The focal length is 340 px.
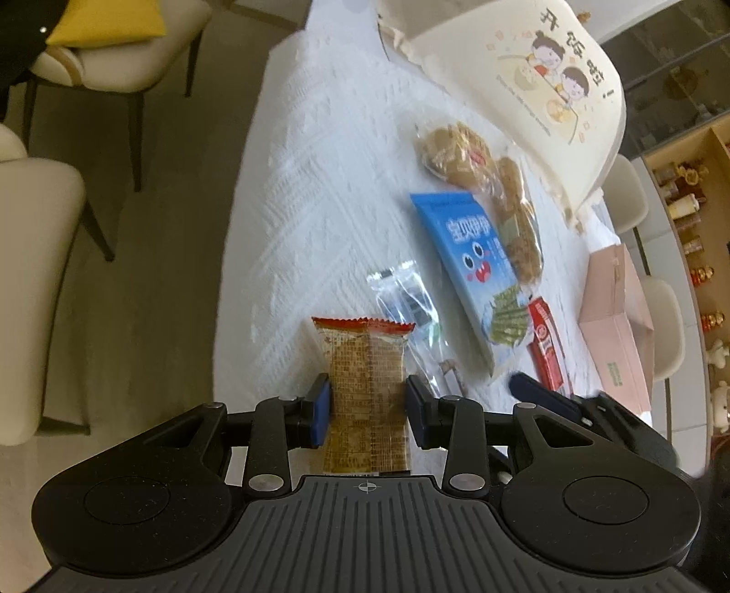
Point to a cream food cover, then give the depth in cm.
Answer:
(525,78), 37.4 cm

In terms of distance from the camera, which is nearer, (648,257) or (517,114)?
(517,114)

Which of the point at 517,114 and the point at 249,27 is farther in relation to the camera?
the point at 249,27

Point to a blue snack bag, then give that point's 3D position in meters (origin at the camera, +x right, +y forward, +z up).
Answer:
(470,256), at (0.079, 0.249, 0.034)

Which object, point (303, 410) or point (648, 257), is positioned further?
point (648, 257)

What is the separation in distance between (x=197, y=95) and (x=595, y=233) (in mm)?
1370

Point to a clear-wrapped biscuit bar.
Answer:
(367,392)

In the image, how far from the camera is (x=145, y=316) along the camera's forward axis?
793mm

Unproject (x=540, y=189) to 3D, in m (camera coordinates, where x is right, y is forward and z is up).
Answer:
(0.255, 0.434, 0.163)

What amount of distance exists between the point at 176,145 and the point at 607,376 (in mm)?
1303

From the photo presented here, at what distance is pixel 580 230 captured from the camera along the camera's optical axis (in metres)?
0.482

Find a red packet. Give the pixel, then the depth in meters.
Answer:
[548, 351], 0.300 meters

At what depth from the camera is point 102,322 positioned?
0.720m

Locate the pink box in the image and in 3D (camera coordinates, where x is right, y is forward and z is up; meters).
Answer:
(616, 319), at (0.314, 0.345, -0.023)

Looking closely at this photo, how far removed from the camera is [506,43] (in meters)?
0.348

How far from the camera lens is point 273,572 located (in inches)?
1.50

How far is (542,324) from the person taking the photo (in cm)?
30.7

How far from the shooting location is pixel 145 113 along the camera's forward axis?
0.894 meters

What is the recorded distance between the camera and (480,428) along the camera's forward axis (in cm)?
8.2

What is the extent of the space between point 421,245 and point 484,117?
10.72 inches

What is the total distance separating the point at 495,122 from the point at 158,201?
3.099ft

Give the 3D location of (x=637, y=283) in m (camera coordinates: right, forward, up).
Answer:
(0.478, 0.462, 0.031)
